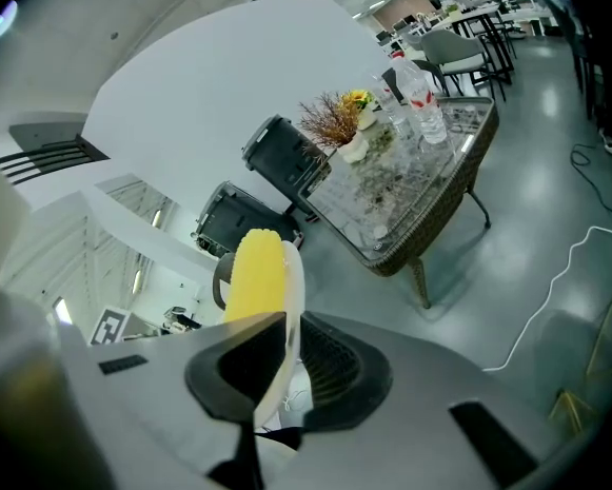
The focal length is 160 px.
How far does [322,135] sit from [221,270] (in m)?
1.438

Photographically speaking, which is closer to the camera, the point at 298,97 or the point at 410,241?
the point at 410,241

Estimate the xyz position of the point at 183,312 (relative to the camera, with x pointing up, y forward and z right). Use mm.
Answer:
(-2083, 3880, -3642)

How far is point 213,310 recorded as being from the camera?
153.40 inches

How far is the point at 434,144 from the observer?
0.323 meters

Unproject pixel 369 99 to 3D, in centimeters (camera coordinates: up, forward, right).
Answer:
(61.9, 51.4, 28.2)

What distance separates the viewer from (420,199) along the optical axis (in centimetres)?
30.3

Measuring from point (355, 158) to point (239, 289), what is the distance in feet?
1.916

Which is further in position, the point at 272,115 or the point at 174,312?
the point at 174,312

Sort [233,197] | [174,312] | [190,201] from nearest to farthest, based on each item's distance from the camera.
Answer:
[233,197], [190,201], [174,312]

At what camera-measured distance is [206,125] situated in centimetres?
134.9

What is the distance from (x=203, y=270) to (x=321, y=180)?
4.905ft

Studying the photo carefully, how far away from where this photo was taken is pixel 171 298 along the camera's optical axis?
4756 mm

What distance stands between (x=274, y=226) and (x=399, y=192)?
1.409 metres

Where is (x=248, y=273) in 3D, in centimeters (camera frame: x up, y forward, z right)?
(-2.5, 13.0, -4.9)

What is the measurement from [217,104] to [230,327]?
2.174m

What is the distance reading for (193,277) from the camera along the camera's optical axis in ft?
4.848

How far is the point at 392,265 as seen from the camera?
307mm

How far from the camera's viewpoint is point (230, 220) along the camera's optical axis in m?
1.439

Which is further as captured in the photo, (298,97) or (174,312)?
(174,312)

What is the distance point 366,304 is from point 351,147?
86.0 centimetres

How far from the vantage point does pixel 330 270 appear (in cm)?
129.1

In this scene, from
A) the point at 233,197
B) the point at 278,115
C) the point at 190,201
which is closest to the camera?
the point at 278,115
